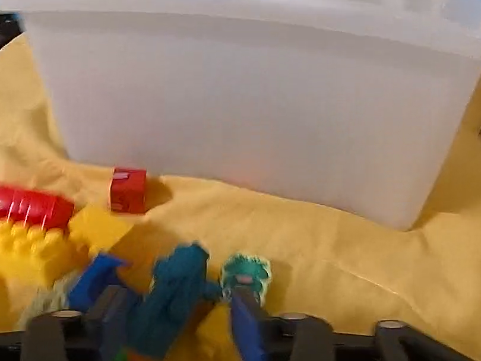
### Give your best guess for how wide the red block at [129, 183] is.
0.020 metres

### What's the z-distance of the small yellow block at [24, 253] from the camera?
0.213 metres

